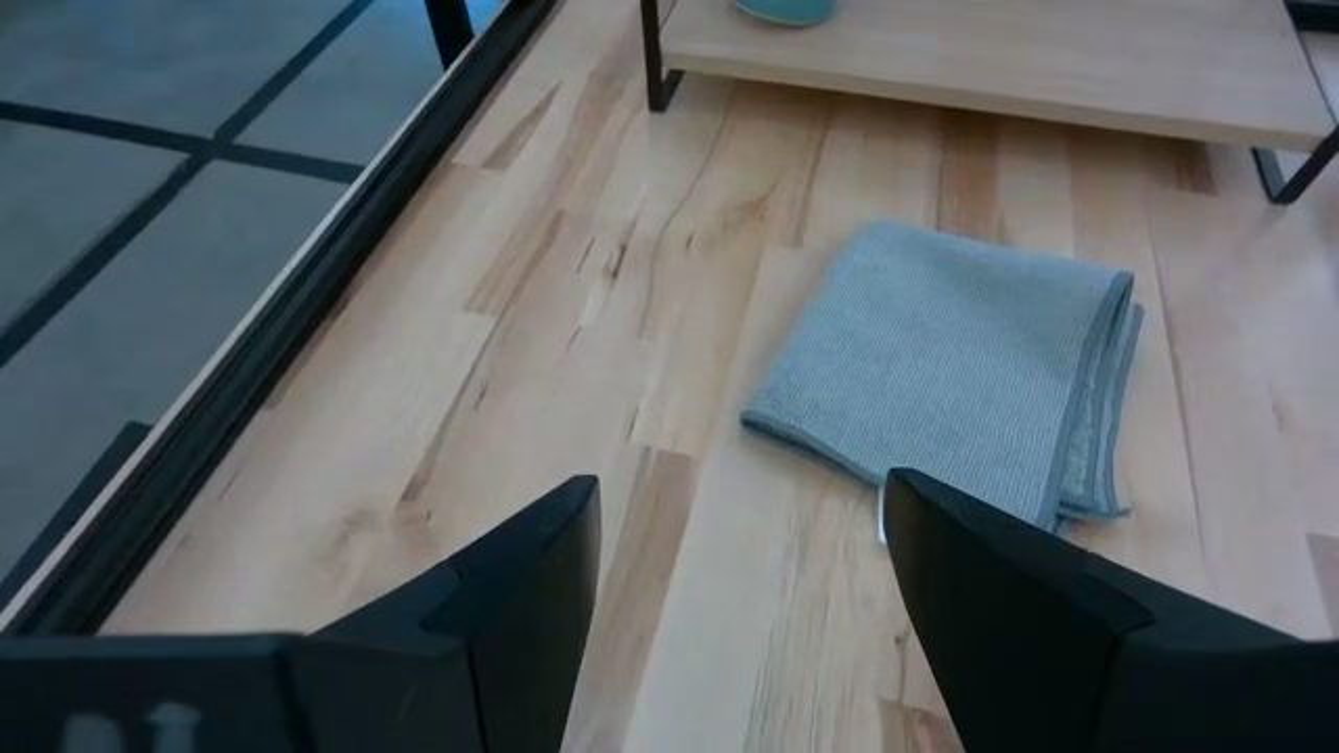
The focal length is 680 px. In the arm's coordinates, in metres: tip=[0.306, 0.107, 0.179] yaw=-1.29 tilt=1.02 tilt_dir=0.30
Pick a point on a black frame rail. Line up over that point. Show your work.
Black frame rail: pixel (76, 595)
Where the gripper would land: (718, 739)
Error right in the image ~ -0.264 m
Error up in the image ~ 0.050 m
Image right, in the arm's axes = (cos(yaw), sin(yaw)) = (cos(-1.29), sin(-1.29)) = (0.277, -0.961)
Image up, in the arm's axes = (-sin(yaw), cos(yaw)) = (0.961, 0.277)
Move = error right * image right + error up * image up = -0.264 * (0.277, -0.961) + 0.050 * (0.961, 0.277) = (-0.025, 0.268) m
Goal = tip + move = (0.306, 0.107) + (-0.025, 0.268) = (0.281, 0.375) m
Distance to move = sqrt((-0.025)**2 + 0.268**2) = 0.269 m
Lined up before moving (within 0.02 m)? 0.269 >= 0.02, so no
